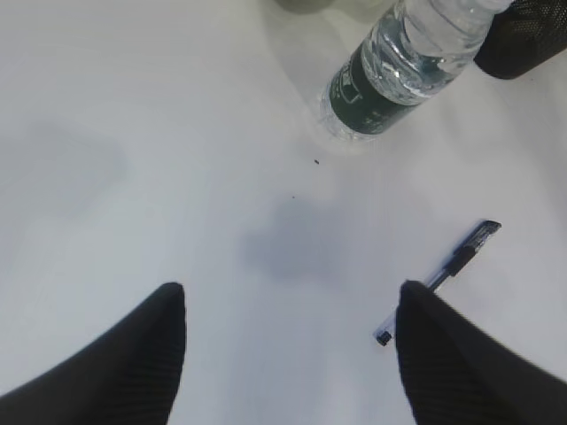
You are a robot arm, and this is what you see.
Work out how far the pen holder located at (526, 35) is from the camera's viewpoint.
roughly 36.9cm
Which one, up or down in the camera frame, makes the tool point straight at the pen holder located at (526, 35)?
up
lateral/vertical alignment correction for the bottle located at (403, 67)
6.7cm right / 5.2cm up
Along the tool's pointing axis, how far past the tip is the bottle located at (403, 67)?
roughly 16.7cm
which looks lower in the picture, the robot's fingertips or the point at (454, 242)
the robot's fingertips
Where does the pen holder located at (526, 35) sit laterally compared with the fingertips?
19.9cm right
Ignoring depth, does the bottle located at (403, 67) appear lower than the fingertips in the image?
no
